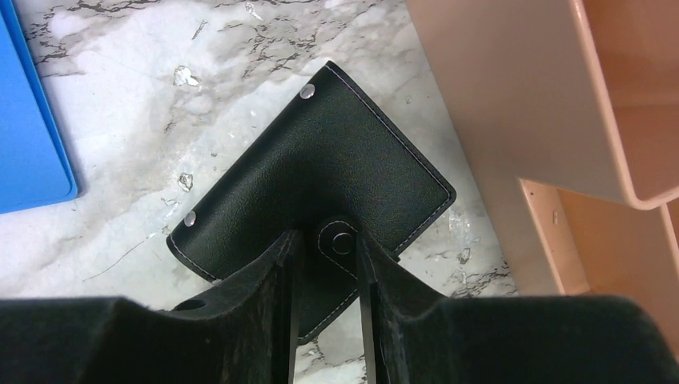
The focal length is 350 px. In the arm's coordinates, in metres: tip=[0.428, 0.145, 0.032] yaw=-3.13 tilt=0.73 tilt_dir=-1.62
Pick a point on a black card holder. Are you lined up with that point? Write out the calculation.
Black card holder: at (331, 167)
Spot straight below the gripper: (329, 238)
Error right in the image: about 0.000 m
Error up in the image: about 0.030 m
Image right, in the arm's axes = (cos(yaw), sin(yaw)) = (cos(-3.13), sin(-3.13)) = (-1.000, -0.012)
Image up, in the arm's axes = (-sin(yaw), cos(yaw)) = (0.012, -1.000)
Move = error right * image right + error up * image up = 0.000 * (-1.000, -0.012) + 0.030 * (0.012, -1.000) = (0.000, -0.030) m
New position = tip + move = (0.428, 0.145) + (0.000, -0.030) = (0.428, 0.115) m
Distance to move = sqrt(0.000^2 + (-0.030)^2) = 0.030 m
Lined up (within 0.02 m)? 0.030 >= 0.02, so no
